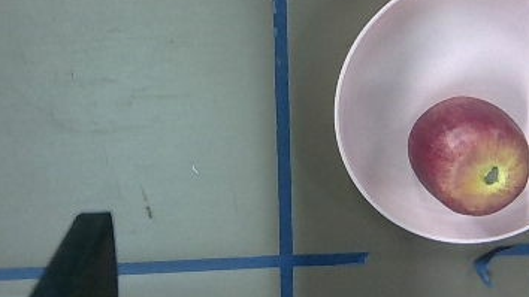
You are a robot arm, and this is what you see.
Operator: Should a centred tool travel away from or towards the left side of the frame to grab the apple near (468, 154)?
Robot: away from
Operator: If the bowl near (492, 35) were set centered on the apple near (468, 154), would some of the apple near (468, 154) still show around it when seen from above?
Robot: no
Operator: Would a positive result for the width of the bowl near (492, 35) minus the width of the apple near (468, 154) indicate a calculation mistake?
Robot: no
